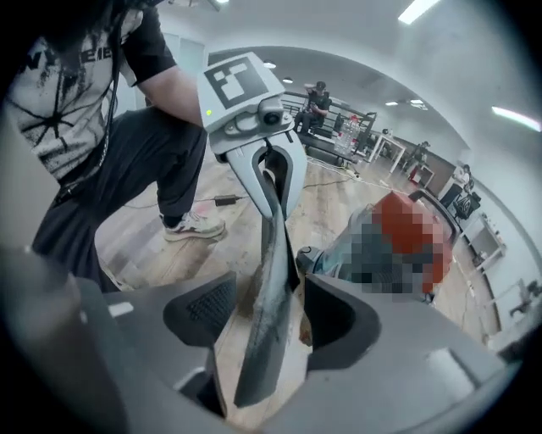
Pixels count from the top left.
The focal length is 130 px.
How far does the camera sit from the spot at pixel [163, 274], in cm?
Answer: That's 38.2 cm.
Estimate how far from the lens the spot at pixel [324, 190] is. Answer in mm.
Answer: 1093 mm or so.
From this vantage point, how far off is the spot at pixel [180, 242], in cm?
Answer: It's 50.7 cm away.
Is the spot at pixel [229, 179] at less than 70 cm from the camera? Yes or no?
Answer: no
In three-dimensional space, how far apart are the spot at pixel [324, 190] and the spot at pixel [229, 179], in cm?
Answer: roughly 82.5 cm
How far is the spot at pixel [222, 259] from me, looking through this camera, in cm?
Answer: 49.7 cm, roughly.
